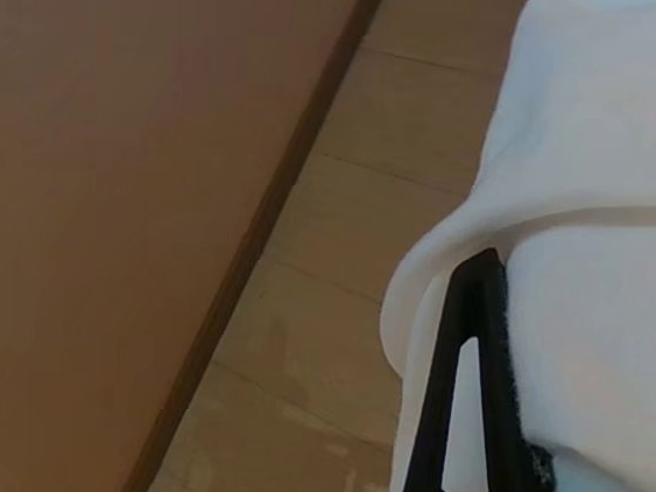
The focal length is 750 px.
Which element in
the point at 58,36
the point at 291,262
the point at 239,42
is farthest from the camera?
the point at 291,262

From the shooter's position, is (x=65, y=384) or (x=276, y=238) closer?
(x=65, y=384)

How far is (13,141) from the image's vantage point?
3.086 feet

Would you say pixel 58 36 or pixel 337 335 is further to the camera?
pixel 337 335

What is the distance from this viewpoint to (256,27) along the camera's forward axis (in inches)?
43.90

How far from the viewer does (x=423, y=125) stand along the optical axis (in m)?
1.23

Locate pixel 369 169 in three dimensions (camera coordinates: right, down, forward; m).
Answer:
(0.073, -0.125, 1.261)

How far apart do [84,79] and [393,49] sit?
530 mm

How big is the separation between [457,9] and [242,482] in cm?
85.0

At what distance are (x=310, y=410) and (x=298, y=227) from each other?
31.1 cm

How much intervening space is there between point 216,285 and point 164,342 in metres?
0.12

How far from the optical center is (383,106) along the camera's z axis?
127.8 centimetres

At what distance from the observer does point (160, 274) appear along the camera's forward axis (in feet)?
3.80

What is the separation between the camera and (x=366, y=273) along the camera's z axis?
1.21m

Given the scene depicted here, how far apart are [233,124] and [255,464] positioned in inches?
21.03

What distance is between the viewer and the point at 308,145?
1.27 m

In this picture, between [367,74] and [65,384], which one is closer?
[65,384]

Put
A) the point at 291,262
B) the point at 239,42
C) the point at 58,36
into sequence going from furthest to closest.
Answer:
the point at 291,262, the point at 239,42, the point at 58,36

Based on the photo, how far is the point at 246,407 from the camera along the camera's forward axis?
127.0cm

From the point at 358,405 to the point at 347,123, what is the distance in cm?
47.7

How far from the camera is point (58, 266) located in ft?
3.41

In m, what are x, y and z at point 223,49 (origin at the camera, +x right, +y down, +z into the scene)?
(-0.136, -0.265, 1.091)

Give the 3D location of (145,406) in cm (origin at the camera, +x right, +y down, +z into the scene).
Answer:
(-28.0, 25.2, 122.9)
